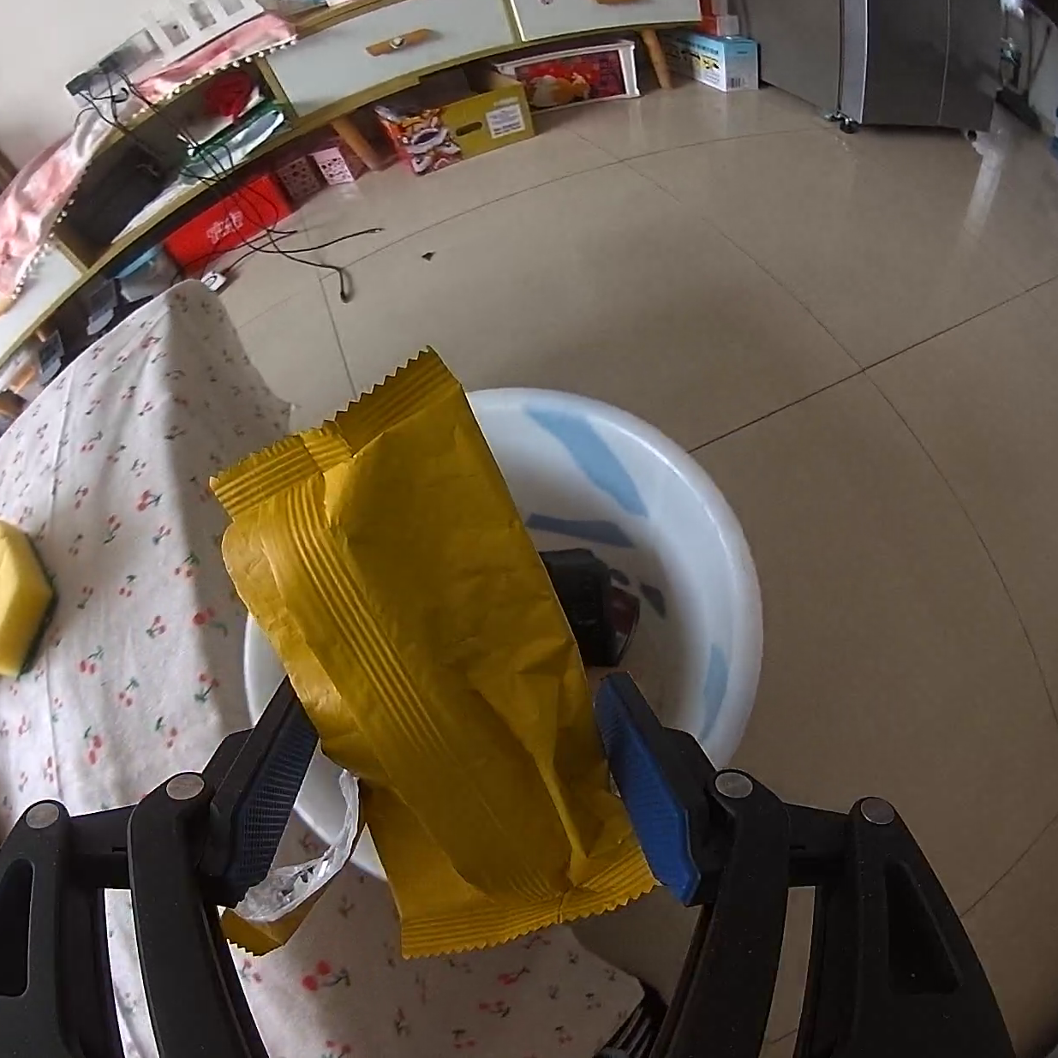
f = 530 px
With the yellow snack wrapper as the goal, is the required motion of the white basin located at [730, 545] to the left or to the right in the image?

left

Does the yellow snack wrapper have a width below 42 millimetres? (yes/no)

no

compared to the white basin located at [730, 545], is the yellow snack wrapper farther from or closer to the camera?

closer

